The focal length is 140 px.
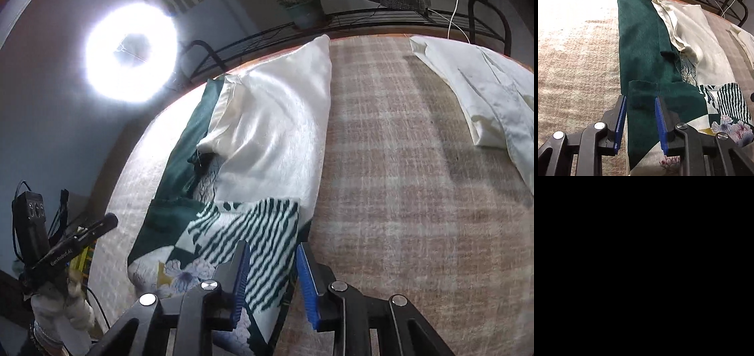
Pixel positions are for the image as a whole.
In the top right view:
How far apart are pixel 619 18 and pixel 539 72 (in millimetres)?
191

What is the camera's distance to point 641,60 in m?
0.22

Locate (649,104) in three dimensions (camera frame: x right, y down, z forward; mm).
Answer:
(4, 23, 185)

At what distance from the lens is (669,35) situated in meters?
0.26

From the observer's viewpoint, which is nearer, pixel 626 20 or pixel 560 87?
pixel 560 87

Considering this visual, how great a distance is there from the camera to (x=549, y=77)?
0.554 ft

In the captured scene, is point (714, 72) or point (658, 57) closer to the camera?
point (658, 57)

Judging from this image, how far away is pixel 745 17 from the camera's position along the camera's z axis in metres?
0.78

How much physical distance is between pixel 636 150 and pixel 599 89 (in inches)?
3.79

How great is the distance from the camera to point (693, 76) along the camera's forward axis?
0.785 ft

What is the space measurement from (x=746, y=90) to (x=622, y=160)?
312 mm

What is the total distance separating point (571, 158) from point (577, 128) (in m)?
0.10

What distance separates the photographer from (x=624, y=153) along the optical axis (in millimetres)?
155

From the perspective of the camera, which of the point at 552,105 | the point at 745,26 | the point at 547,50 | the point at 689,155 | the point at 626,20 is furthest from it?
the point at 745,26

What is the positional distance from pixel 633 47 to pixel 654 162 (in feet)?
0.59

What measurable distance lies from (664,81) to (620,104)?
118 mm

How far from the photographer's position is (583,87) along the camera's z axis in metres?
0.18

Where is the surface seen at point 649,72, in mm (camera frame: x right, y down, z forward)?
(5, -24, 210)

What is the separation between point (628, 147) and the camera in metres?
0.16

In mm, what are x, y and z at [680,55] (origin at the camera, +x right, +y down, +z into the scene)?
(66, -59, 248)

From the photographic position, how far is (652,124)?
176mm

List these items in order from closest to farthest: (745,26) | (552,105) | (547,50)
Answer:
(552,105) → (547,50) → (745,26)

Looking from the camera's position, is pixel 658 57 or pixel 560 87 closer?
pixel 560 87
